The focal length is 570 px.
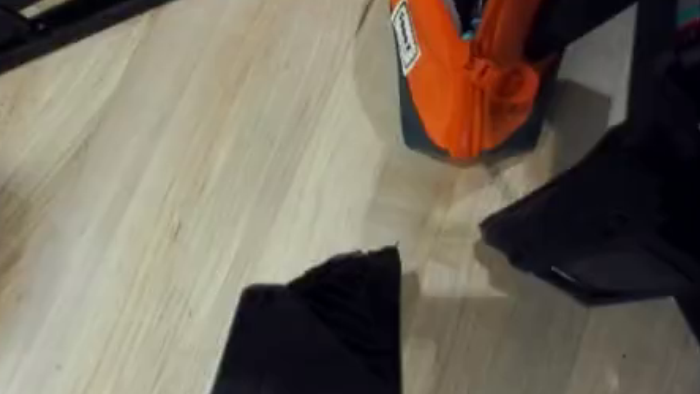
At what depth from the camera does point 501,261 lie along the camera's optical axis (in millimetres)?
307

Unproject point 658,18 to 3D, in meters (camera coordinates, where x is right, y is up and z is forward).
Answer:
(0.084, 0.049, 0.152)

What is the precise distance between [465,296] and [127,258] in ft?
0.661

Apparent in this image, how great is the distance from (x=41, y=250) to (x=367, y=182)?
0.205 meters

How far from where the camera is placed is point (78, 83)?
0.397 m

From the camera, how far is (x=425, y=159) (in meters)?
0.333

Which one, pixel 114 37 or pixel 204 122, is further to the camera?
pixel 114 37

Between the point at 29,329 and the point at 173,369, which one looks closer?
the point at 173,369

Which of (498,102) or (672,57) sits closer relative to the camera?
(672,57)

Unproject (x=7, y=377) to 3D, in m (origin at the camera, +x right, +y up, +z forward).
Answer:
(-0.199, -0.106, 0.351)

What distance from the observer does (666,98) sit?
152 millimetres

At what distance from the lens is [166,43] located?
39.1 cm

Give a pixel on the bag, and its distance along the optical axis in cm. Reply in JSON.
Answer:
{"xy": [470, 73], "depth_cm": 25.2}

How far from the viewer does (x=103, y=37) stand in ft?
1.322

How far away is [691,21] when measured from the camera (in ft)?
0.457

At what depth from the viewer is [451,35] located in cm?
25.2

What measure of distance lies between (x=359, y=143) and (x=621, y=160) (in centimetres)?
18.8

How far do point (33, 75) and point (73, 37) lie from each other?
37 mm
